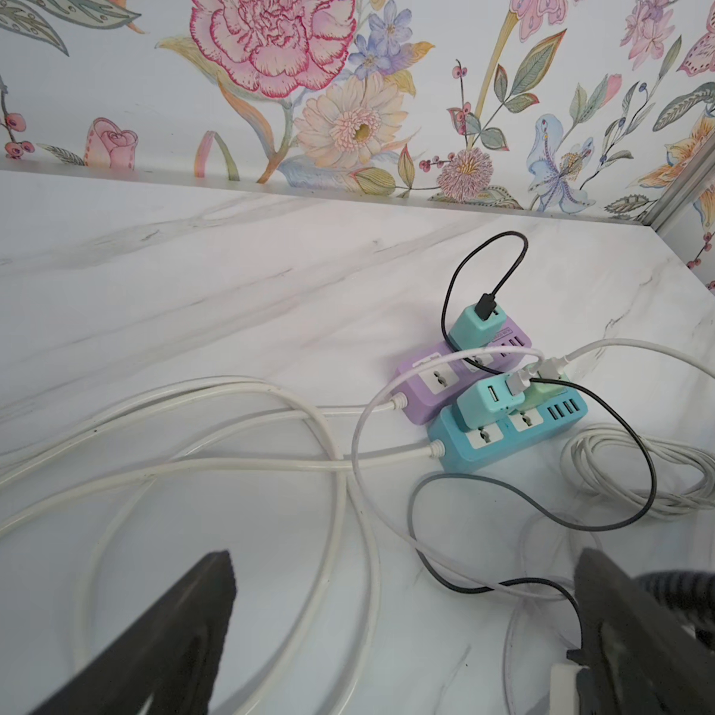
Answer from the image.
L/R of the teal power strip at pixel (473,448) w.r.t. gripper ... Right
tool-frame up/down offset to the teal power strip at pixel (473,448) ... Down 12 centimeters
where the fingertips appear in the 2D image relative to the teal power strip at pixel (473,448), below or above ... Below
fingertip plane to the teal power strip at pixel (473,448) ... 19 centimeters
